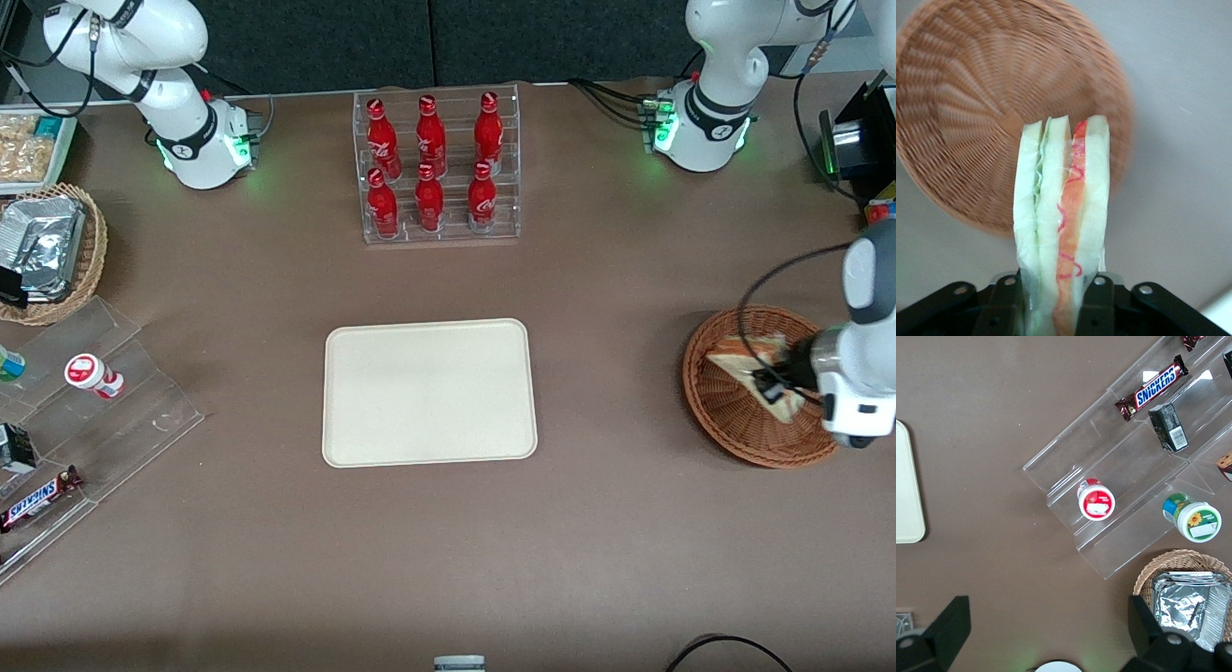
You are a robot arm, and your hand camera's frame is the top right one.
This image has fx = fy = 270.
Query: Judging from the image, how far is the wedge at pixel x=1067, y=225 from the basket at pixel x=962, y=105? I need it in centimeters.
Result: About 29.0 cm
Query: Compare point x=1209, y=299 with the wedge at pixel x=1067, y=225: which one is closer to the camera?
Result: The wedge at pixel x=1067, y=225
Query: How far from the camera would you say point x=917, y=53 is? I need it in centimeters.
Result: About 31.7 cm
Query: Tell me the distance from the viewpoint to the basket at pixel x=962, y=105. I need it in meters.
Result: About 0.358 m
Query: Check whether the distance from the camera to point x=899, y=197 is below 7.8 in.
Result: No
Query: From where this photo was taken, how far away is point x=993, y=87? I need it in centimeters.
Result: About 34.2 cm
